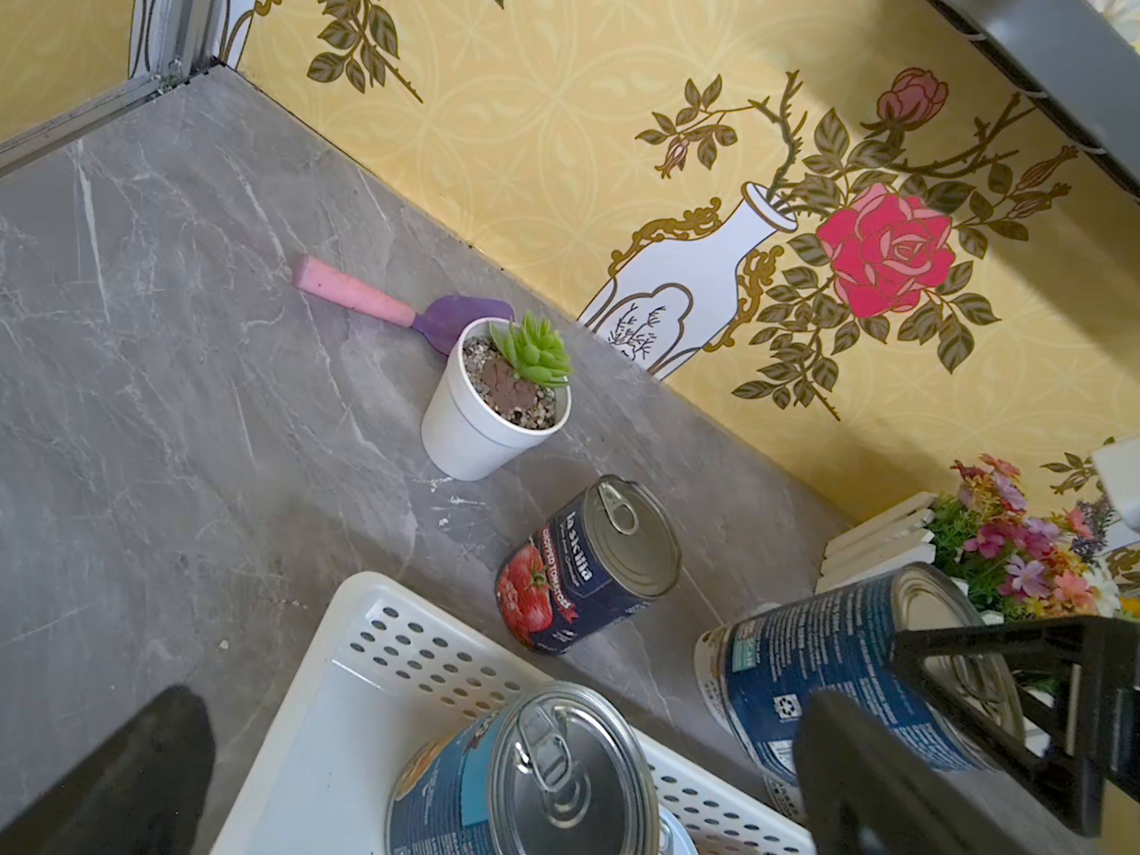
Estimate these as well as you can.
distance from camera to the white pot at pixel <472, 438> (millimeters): 422
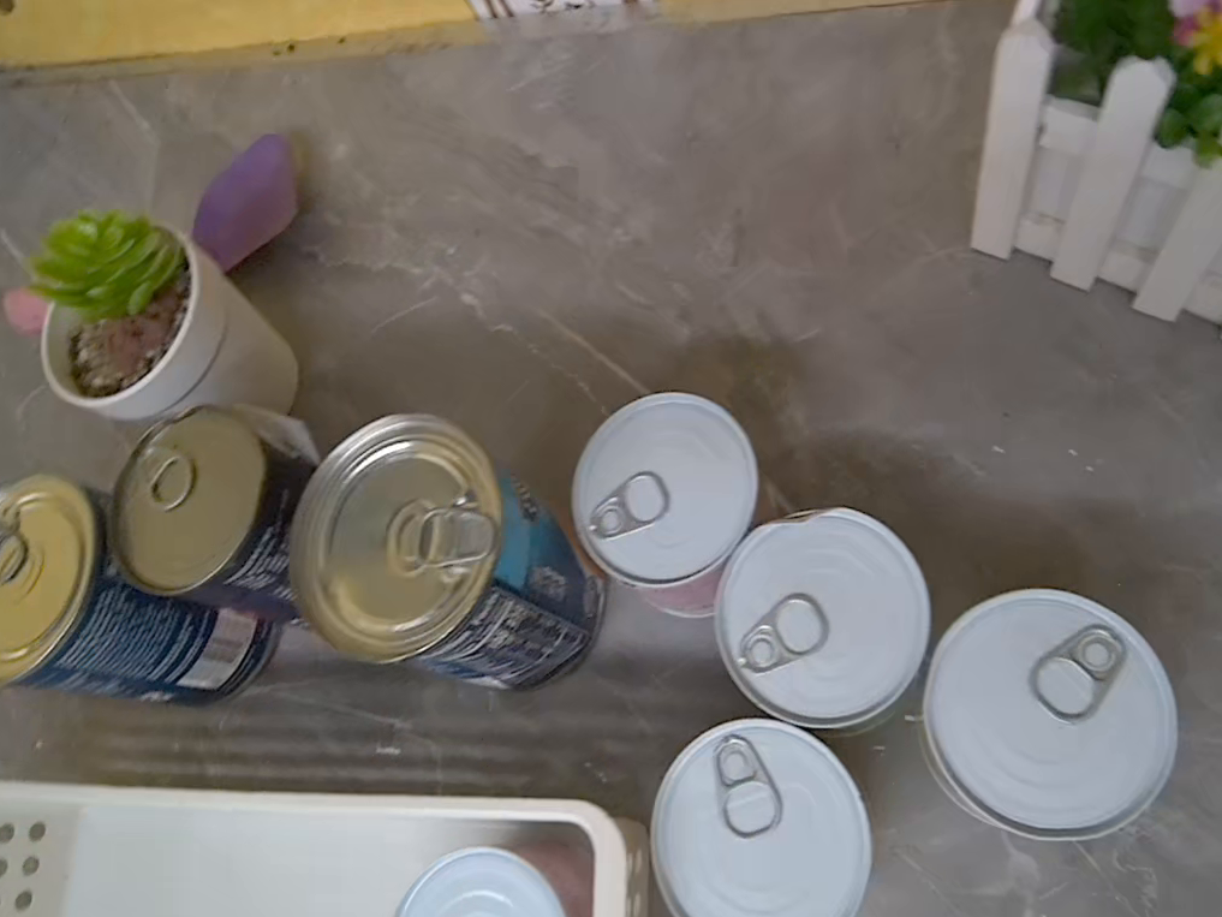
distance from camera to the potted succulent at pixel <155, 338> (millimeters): 391
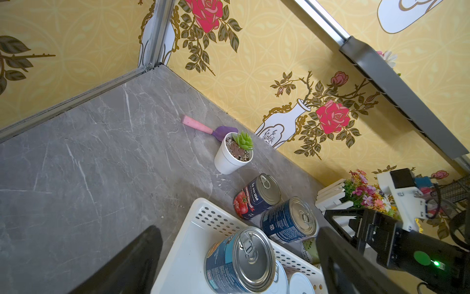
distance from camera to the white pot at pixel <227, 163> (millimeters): 431
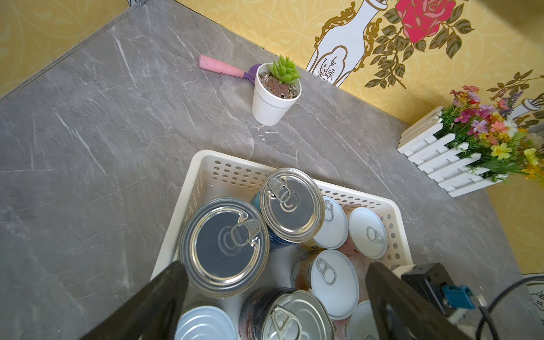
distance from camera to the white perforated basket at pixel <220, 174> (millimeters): 287
